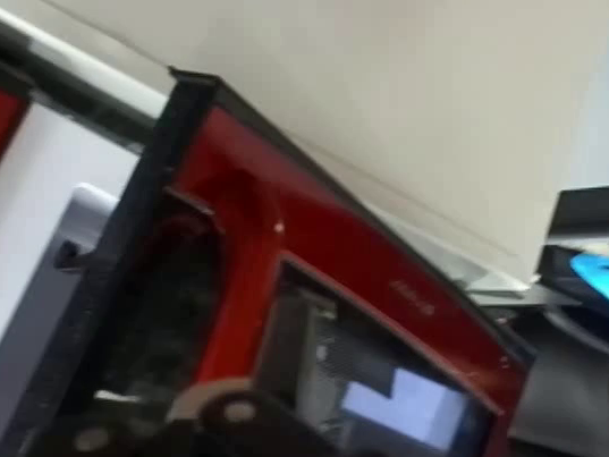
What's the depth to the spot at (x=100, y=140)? Approximately 491 mm.
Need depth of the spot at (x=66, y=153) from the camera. Close to 478 mm.
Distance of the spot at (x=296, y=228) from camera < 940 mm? Yes.
